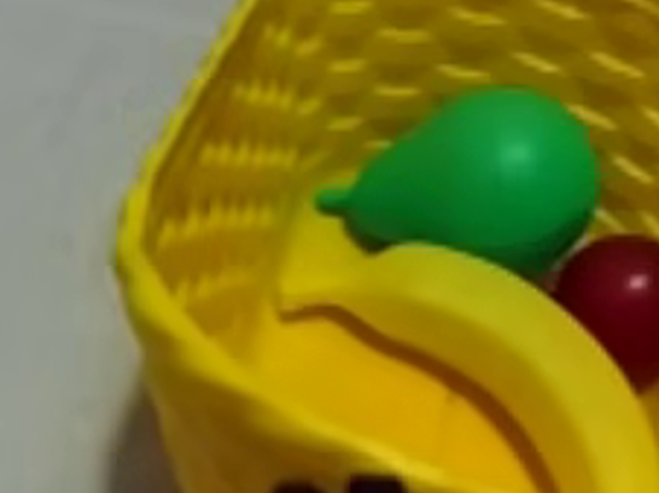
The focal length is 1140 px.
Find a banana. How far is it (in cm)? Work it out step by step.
Location: (427, 293)
Edges: (358, 264), (657, 463)
Apparent span = √((657 − 358)² + (463 − 264)²) = 359 px
Real span ≈ 11.2 cm
Depth = focal length × real span / apparent span = 1140 × 11.2 / 359 = 35.6 cm
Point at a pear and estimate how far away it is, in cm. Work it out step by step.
Location: (482, 188)
Edges: (378, 155), (596, 195)
Apparent span = √((596 − 378)² + (195 − 155)²) = 222 px
Real span ≈ 7.2 cm
Depth = focal length × real span / apparent span = 1140 × 7.2 / 222 = 37.0 cm
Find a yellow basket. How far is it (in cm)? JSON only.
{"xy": [421, 1], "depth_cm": 36.7}
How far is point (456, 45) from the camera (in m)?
0.38
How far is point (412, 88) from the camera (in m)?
0.39
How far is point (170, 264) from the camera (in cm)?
25.4
